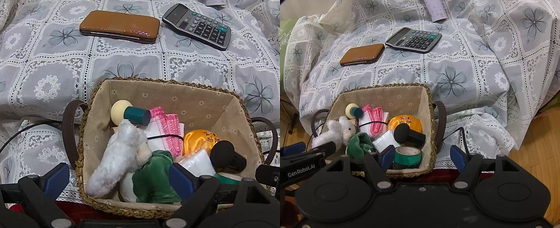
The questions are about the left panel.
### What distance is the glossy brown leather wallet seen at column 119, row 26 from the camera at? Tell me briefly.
0.341 m from the camera.

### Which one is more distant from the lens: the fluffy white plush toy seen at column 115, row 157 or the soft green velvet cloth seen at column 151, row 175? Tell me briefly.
I think the soft green velvet cloth.

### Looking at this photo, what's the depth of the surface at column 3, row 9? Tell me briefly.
About 0.326 m.

